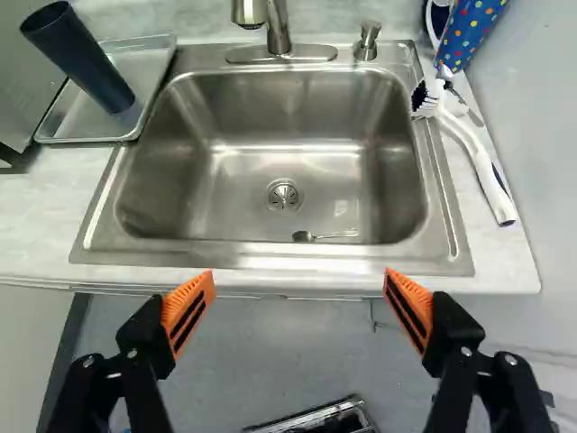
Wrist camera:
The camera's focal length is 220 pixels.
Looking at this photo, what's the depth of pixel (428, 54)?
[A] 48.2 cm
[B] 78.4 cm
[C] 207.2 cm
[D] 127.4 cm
[A]
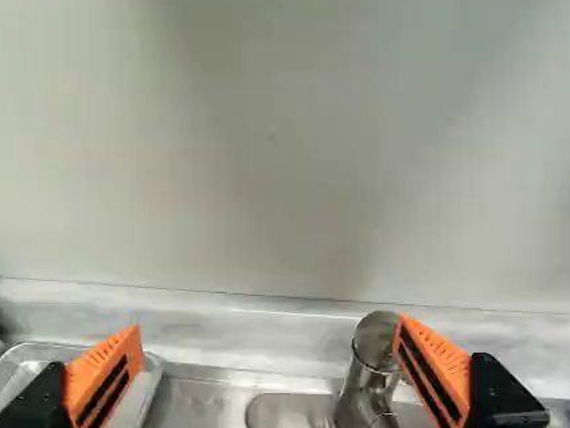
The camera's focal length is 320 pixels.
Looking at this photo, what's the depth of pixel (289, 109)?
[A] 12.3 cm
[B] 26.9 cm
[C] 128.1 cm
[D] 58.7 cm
[B]
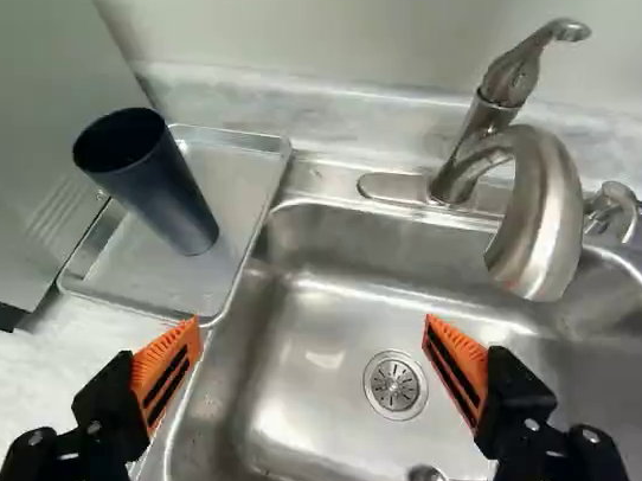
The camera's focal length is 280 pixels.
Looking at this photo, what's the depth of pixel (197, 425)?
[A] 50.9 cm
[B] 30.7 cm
[B]
